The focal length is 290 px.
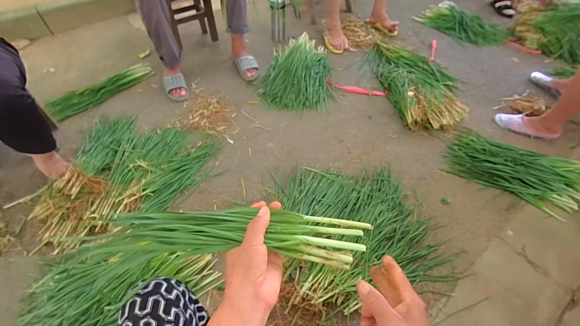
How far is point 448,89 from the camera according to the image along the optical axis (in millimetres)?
1377

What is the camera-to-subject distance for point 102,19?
172.9 cm

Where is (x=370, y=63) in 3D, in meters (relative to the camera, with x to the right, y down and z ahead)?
(0.435, -0.543, 1.560)

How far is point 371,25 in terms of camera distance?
1.791 meters

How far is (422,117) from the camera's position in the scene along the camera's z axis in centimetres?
123.4

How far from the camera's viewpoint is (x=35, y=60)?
1486 millimetres

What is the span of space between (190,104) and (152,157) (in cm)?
33.0

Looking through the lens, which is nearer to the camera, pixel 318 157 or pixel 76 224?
pixel 76 224

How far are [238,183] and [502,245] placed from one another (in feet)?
3.001

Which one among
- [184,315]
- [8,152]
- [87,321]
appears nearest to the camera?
[184,315]

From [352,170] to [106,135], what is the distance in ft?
3.244

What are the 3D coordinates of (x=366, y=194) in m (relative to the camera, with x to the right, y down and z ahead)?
(0.270, 0.110, 1.015)

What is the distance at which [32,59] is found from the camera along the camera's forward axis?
58.60 inches

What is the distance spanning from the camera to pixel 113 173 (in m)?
1.005

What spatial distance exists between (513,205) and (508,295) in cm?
35.0

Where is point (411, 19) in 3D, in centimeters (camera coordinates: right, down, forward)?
(80.0, -95.0, 189.8)

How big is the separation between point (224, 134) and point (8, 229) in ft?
2.494

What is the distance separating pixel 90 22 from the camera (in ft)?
5.581

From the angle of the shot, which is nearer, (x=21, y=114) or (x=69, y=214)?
(x=21, y=114)

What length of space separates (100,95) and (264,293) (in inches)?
54.63

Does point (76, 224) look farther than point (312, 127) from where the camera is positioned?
No

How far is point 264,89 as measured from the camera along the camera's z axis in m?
1.377

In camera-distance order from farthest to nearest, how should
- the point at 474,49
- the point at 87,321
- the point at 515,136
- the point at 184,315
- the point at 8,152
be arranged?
1. the point at 474,49
2. the point at 515,136
3. the point at 8,152
4. the point at 87,321
5. the point at 184,315
